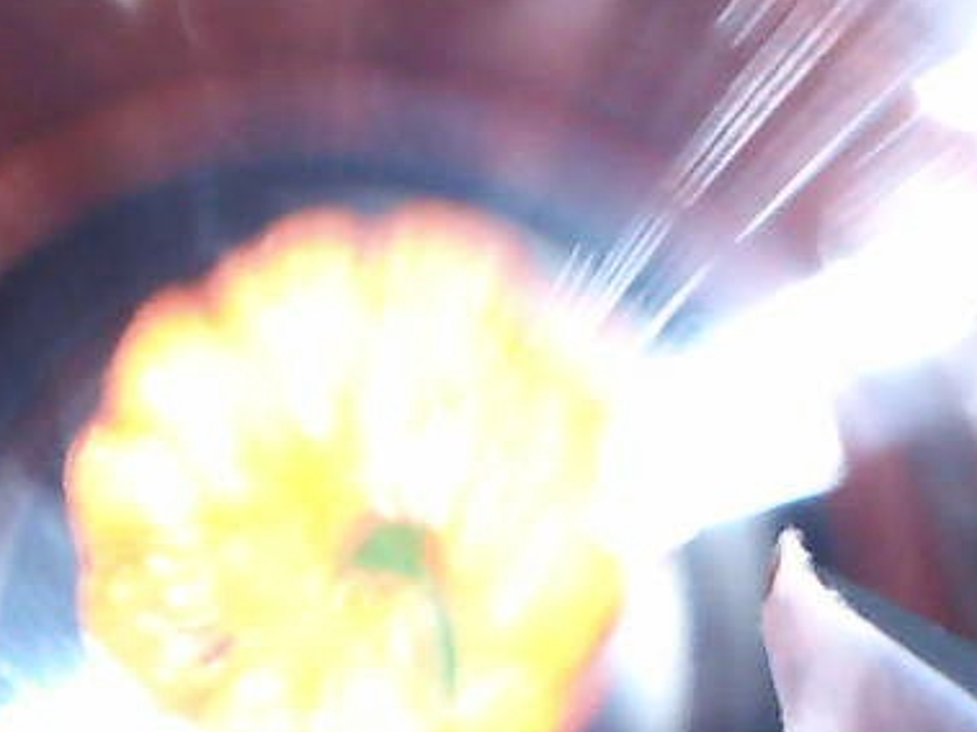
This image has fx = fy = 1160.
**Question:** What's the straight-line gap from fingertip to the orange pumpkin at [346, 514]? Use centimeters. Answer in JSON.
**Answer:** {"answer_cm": 1.5}

